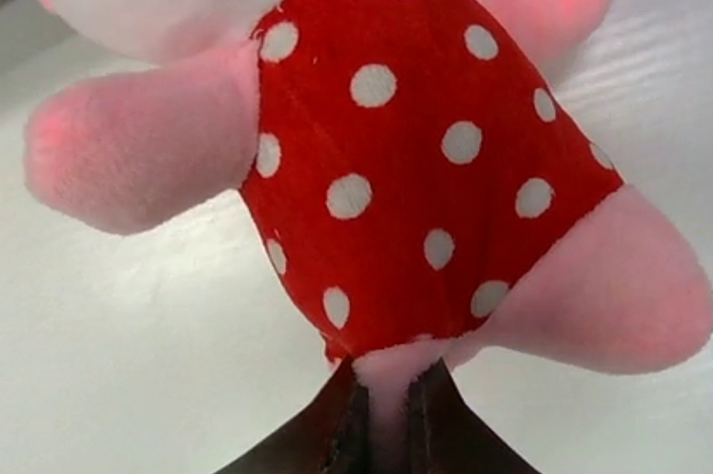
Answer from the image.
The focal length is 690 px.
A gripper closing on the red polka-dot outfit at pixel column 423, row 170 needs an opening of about 6.1 centimeters.
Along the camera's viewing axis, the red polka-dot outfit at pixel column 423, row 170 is 11.7 centimeters out.
